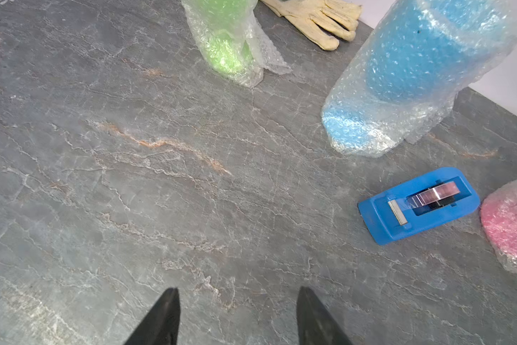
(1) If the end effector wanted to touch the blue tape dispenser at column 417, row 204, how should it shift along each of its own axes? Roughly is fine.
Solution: right by 20 centimeters, then down by 7 centimeters, then forward by 16 centimeters
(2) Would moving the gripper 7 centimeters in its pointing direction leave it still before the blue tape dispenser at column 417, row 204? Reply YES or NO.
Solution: YES
